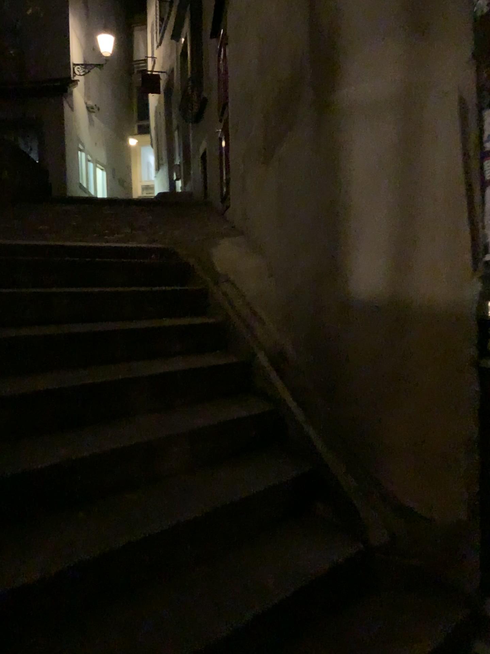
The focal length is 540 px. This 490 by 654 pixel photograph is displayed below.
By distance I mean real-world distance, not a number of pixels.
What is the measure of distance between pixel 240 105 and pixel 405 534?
11.7ft

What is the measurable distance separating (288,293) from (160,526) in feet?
5.40

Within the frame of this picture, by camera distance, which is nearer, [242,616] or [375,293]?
[242,616]

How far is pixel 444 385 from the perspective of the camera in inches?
79.7

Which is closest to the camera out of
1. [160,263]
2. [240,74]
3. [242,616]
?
[242,616]

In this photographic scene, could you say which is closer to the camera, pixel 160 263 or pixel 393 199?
pixel 393 199

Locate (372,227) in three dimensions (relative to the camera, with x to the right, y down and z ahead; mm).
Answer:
(515, -370, 2174)

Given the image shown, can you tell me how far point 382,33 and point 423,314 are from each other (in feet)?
3.70

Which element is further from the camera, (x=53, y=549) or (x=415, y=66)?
(x=415, y=66)

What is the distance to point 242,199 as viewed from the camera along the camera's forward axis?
4508mm

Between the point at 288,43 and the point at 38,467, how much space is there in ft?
7.81

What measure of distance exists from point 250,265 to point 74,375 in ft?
5.59

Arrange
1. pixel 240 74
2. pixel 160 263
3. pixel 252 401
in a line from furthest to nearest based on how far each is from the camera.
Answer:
pixel 240 74 > pixel 160 263 > pixel 252 401

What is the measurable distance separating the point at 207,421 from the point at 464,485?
1040mm

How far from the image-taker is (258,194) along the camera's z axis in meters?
4.00

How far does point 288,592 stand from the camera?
170 cm

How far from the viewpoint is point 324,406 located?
248 centimetres

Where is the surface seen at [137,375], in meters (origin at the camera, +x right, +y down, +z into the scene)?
(-0.50, 0.26, 2.53)

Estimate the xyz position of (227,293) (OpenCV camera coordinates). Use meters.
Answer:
(-0.10, -0.16, 3.37)

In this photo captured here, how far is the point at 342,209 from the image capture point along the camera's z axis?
2252mm

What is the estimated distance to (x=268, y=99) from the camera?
139 inches

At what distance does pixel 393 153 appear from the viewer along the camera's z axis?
7.00ft

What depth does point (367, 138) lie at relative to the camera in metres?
2.18
